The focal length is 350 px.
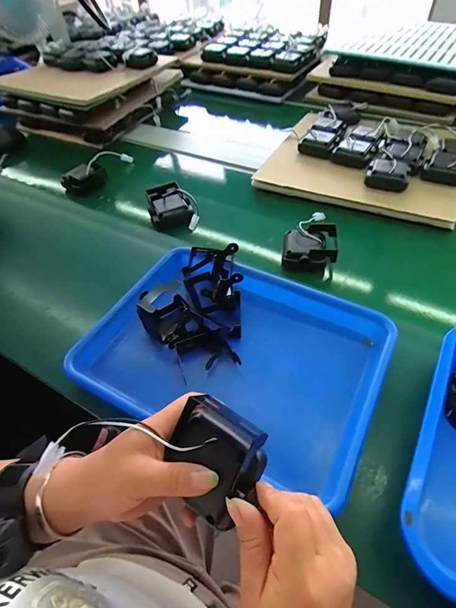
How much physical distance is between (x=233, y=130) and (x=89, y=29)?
0.691 metres

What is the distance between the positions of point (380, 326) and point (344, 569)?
27.1cm

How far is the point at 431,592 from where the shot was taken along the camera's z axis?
0.294m

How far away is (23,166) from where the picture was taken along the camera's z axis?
0.946 meters

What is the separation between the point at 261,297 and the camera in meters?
0.479

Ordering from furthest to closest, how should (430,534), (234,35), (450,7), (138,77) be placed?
(450,7) → (234,35) → (138,77) → (430,534)

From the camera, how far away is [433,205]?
0.580 meters

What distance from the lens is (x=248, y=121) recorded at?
106.5cm

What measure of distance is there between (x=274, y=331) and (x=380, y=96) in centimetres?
73.2

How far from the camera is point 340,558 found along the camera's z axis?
8.64 inches

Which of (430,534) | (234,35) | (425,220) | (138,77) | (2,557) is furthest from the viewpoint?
(234,35)

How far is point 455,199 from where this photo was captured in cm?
58.6

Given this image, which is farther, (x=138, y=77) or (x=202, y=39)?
(x=202, y=39)

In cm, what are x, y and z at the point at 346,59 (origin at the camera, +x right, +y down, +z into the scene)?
(28.1, -58.2, 83.7)

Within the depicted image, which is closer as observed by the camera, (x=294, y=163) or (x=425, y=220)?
(x=425, y=220)

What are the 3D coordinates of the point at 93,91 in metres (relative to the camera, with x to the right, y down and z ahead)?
(-0.304, -0.481, 0.796)

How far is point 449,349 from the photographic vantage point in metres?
0.372

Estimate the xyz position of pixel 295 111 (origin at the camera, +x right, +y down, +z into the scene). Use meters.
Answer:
(0.197, -0.560, 1.024)

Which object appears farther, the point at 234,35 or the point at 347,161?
the point at 234,35

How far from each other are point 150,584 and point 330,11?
2.557 metres

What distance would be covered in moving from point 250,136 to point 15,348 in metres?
0.896

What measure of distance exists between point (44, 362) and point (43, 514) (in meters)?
0.431

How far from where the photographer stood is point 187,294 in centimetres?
49.9
